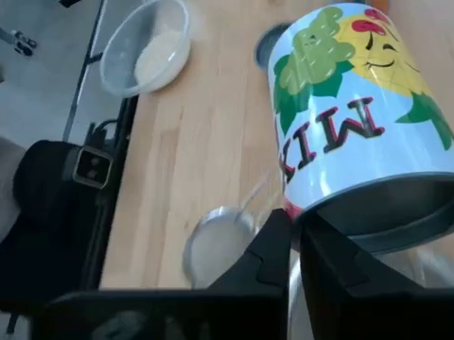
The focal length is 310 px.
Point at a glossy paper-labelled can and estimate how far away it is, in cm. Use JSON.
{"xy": [375, 165], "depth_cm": 8.3}
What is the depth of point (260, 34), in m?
0.382
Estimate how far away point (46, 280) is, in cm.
53.5
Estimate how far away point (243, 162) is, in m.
0.330
